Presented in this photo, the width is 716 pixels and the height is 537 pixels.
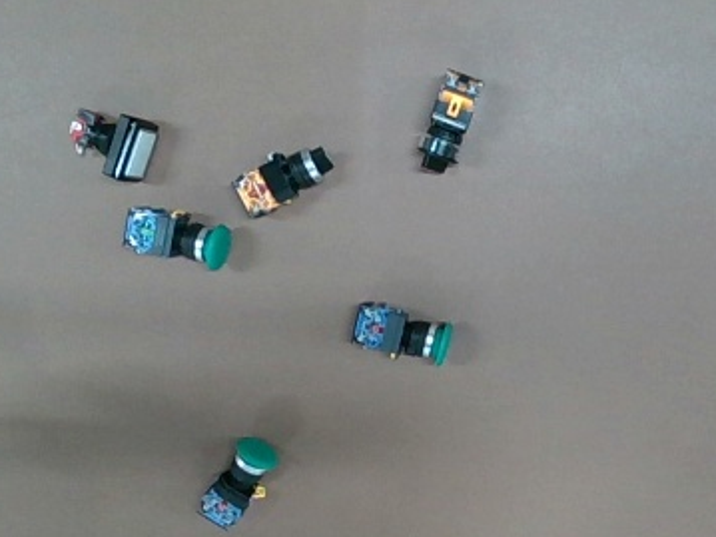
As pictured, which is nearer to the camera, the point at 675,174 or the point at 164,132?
the point at 675,174

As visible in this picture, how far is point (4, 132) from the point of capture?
0.684m

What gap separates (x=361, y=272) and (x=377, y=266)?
14mm

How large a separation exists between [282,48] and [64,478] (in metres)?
0.422

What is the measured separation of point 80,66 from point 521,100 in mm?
357

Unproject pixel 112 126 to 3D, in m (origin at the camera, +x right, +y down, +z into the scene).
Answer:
(-0.193, -0.111, 0.655)

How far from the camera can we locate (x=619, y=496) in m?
0.643

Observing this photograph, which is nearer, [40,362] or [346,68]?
[346,68]

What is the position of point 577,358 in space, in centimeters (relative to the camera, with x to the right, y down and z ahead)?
(18.6, 7.6, 63.5)

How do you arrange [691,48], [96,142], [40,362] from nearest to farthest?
[691,48]
[96,142]
[40,362]

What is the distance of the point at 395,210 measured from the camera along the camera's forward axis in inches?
25.35

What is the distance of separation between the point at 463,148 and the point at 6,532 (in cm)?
53.8

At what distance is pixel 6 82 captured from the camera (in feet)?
2.229

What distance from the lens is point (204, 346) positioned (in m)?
0.681

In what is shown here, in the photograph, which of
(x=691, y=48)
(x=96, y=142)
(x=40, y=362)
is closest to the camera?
(x=691, y=48)

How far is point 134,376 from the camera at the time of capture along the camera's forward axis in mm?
693

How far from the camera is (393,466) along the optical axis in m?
0.669

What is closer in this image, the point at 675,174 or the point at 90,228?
the point at 675,174

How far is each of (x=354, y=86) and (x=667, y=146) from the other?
0.256 meters

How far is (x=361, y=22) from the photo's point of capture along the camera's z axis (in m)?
0.632

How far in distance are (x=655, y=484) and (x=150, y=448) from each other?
1.466ft

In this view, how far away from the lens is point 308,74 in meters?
0.642

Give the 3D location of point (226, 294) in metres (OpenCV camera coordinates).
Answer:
(-0.109, 0.023, 0.672)
